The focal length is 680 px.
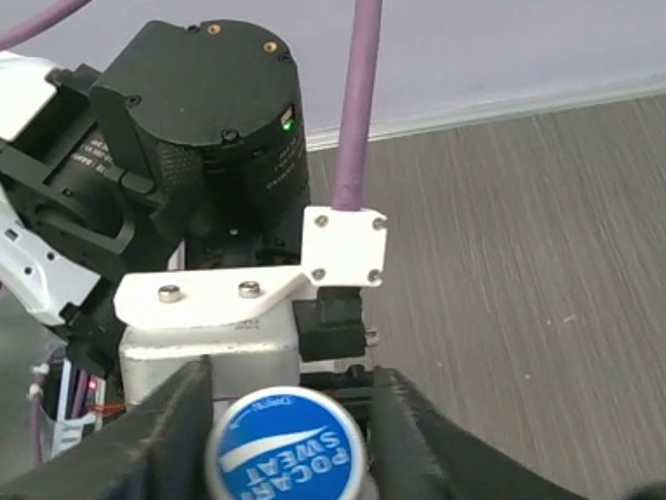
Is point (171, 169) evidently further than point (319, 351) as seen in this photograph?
Yes

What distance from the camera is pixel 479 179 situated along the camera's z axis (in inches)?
27.20

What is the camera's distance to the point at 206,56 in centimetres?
22.8

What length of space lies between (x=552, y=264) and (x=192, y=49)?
47.1 centimetres

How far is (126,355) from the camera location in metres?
0.16

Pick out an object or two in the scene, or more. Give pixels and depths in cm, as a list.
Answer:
- blue cap (284, 478): 12.1 cm

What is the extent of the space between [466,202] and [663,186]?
183 mm

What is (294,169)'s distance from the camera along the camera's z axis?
0.776 feet

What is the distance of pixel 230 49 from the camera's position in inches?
9.02

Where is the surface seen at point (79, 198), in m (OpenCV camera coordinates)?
(-0.106, -0.021, 0.282)

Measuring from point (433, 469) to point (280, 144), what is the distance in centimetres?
15.3

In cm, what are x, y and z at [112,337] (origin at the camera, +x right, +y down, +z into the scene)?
(-16.1, 6.4, 48.7)

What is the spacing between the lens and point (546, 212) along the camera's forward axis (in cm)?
65.8

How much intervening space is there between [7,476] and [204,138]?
0.50m

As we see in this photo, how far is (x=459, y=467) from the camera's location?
87 millimetres

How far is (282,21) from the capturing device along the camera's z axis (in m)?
0.69

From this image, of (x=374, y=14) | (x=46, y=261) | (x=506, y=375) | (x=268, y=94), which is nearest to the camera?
(x=374, y=14)

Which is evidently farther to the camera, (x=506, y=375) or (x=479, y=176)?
(x=479, y=176)
